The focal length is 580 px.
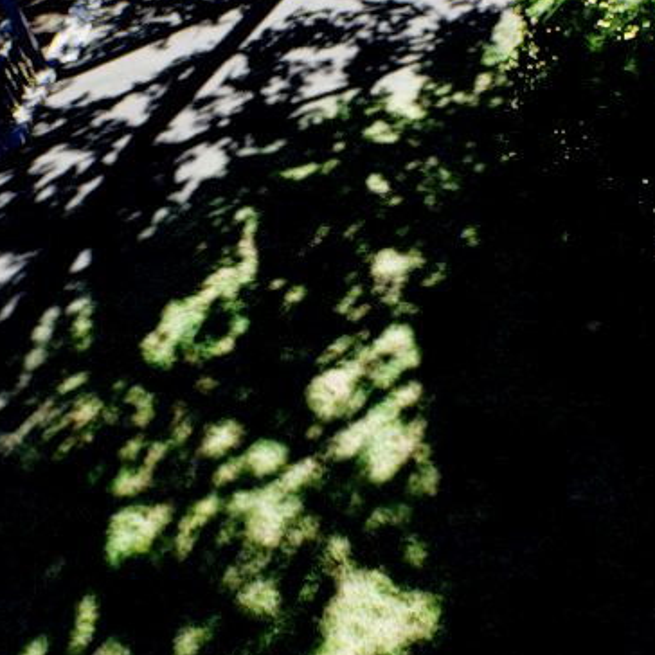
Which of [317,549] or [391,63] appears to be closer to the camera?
[317,549]

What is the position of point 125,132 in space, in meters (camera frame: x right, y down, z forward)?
(-2.95, -2.87, 8.07)

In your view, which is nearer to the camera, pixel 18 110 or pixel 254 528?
pixel 254 528

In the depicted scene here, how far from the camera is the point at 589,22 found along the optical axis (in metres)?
3.91

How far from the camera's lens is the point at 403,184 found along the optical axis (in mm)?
6439

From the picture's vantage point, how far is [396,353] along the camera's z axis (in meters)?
5.06

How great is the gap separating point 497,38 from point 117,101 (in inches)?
238

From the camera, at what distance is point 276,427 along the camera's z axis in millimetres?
4810

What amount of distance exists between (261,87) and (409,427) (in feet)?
19.7

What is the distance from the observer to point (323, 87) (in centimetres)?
809

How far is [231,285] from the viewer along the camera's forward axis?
5.86 metres

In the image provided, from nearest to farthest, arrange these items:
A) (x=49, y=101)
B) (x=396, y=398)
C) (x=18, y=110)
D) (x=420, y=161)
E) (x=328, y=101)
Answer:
(x=396, y=398), (x=420, y=161), (x=328, y=101), (x=18, y=110), (x=49, y=101)

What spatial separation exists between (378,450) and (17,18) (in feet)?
29.4

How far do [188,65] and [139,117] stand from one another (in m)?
1.62

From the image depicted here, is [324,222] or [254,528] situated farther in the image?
[324,222]

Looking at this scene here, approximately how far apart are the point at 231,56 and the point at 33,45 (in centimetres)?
327

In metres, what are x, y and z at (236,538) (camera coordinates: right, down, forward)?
(-0.63, 1.43, 4.33)

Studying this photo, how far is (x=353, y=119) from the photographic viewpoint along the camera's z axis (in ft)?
24.4

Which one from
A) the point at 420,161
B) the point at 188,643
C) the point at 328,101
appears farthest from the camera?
the point at 328,101

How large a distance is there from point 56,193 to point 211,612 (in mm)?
5557

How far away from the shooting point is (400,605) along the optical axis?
393 cm

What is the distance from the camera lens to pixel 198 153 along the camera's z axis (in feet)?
24.4

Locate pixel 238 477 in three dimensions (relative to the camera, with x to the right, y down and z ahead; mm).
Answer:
(-671, 1086, 4605)
